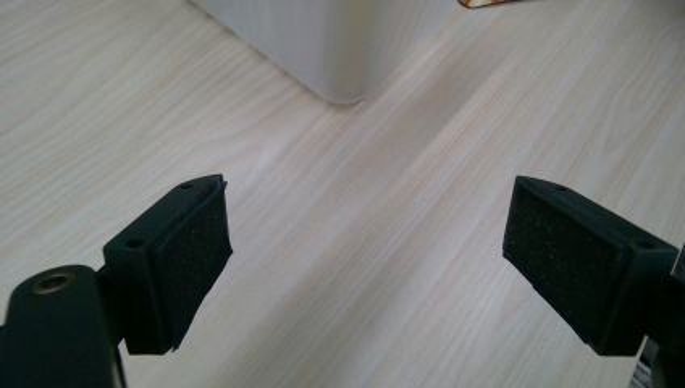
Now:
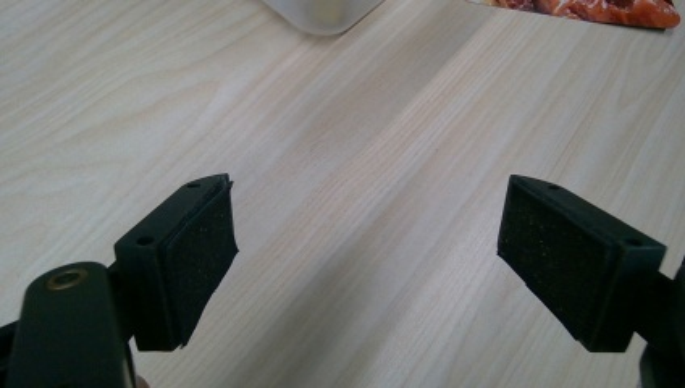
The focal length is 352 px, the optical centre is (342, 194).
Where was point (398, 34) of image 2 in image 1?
[407, 97]
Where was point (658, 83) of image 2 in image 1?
[642, 127]
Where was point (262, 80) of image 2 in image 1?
[296, 142]
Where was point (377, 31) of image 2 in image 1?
[389, 96]
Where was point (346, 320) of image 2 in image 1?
[368, 341]
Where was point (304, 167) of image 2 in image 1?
[332, 214]
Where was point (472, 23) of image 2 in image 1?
[471, 83]
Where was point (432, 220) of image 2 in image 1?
[438, 256]
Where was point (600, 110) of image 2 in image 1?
[588, 155]
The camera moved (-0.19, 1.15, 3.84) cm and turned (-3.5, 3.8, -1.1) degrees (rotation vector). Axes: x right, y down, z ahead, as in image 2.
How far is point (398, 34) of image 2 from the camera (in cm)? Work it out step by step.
Same point in image 1: (407, 97)
Lens distortion: small
With the camera's turn undone = (407, 97) rotated by (3.5, -3.8, 1.1) degrees = (386, 76)
Disparity in y = 76 - 34 = 42 px
Pixels from centre = 76 - 194 = -118 px
Depth = (focal length * move down - pixels from centre * move ahead) / disparity = (352 * 1.15 - (-118) * 3.84) / 42 = (404.8 - (-453.12)) / 42 = 857.92 / 42 = 20.4 cm
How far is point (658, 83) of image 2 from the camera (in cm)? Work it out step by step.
Same point in image 1: (642, 127)
Lens distortion: small
With the camera's turn undone = (642, 127) rotated by (3.5, -3.8, 1.1) degrees = (609, 114)
Disparity in x = 609 - 658 = -49 px
Pixels from centre = 609 - 342 = 267 px
Depth = (focal length * move right - pixels from centre * move ahead) / disparity = (352 * (-0.19) - 267 * 3.84) / (-49) = (-66.88 - 1025.28) / (-49) = -1092.16 / (-49) = 22.3 cm
